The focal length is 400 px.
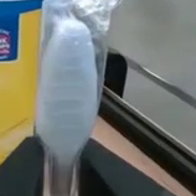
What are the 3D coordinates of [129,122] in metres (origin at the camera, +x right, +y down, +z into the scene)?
(0.028, 0.023, 0.402)

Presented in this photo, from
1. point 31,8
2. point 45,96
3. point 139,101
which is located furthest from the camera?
point 139,101

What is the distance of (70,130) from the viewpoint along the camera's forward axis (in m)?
0.095

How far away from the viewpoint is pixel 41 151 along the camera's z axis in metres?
0.095

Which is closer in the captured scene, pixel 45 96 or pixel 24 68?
pixel 45 96

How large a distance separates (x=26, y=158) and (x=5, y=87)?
186mm

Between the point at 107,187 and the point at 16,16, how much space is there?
0.611ft

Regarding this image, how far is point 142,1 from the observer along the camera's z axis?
3.547 meters

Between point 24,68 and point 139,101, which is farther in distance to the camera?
point 139,101

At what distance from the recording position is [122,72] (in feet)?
1.633

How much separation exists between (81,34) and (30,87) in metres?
0.196

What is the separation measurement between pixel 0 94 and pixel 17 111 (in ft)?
0.065

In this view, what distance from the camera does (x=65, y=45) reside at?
0.086 m

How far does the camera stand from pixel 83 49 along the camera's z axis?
8.8 cm

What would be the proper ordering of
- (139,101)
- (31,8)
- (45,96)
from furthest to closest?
(139,101), (31,8), (45,96)

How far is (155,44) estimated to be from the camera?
2.810 metres

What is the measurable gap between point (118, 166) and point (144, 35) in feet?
9.463

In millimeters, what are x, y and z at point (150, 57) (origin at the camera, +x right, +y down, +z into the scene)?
(313, -253, 2609)

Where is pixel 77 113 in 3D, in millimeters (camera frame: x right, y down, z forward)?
(-5, 4, 93)

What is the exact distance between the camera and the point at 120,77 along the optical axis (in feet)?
1.645

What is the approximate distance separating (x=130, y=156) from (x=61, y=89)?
11.91 inches

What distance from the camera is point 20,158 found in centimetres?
8.9

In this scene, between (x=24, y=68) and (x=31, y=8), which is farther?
(x=24, y=68)
